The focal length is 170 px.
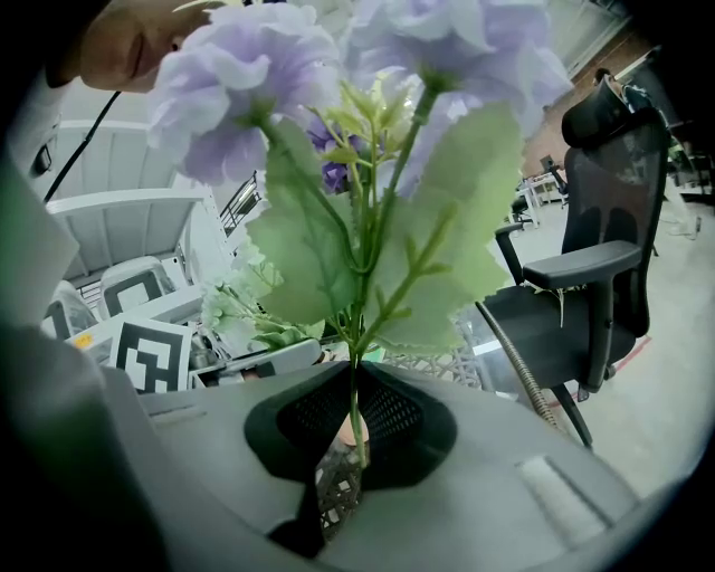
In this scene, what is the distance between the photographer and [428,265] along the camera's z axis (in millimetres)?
79

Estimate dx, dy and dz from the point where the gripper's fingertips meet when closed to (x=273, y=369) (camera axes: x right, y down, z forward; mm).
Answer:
(-74, 30, 35)

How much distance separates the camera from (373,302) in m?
0.10

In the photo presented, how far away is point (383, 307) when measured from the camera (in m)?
0.09

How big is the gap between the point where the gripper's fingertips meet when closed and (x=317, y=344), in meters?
0.08

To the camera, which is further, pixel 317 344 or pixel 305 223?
pixel 317 344

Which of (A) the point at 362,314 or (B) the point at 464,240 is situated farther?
(A) the point at 362,314

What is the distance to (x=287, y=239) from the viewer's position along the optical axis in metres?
0.09

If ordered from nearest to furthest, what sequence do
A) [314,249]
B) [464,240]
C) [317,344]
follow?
1. [464,240]
2. [314,249]
3. [317,344]

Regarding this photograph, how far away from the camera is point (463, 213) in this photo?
2.63 inches

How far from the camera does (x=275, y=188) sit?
7.9 cm

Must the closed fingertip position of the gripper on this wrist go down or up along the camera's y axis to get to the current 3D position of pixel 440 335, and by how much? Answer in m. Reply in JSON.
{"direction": "up", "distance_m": 0.023}

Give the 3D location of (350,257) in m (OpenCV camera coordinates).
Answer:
(-0.004, -0.015, 0.095)

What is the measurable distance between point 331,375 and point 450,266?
3.31 inches

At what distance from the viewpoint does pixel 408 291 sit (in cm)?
8.6

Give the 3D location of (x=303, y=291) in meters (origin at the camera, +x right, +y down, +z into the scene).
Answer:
(-0.032, 0.005, 0.096)

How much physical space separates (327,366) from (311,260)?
64 millimetres

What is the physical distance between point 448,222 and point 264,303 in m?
0.11

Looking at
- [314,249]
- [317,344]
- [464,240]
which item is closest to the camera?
[464,240]

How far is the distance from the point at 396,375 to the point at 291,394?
0.05m

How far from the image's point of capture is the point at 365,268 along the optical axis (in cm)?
9.5

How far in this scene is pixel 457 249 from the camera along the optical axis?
0.241 ft

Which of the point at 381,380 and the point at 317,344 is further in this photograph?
the point at 317,344

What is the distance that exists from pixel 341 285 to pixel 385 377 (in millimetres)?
57

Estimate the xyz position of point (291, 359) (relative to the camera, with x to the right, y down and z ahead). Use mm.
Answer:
(-66, 76, 153)

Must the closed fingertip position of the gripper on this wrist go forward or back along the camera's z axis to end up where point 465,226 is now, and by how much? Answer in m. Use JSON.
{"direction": "back", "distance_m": 0.038}

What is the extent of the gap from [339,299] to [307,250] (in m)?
0.03
